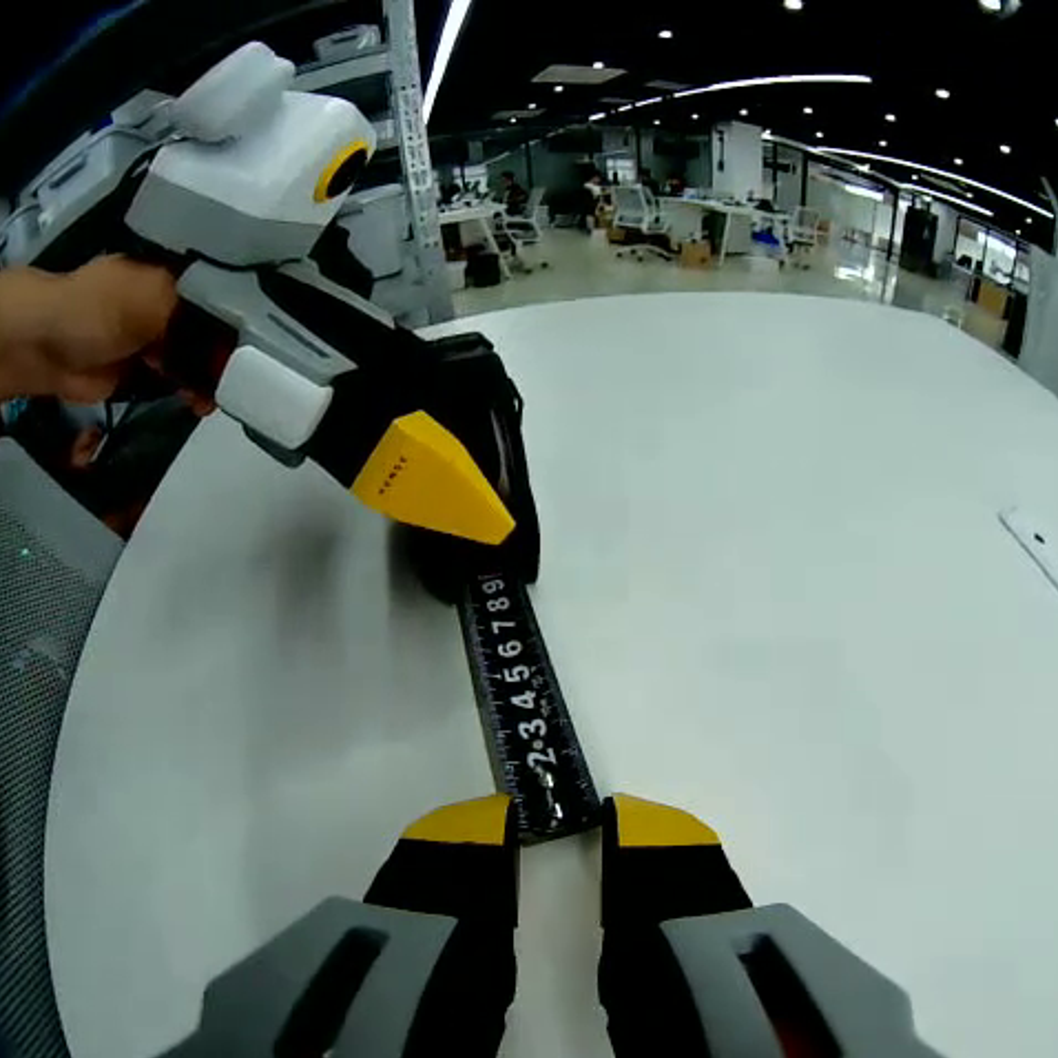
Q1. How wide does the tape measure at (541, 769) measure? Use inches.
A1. ~1.0 in

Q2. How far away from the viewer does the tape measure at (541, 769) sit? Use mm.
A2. ~114 mm

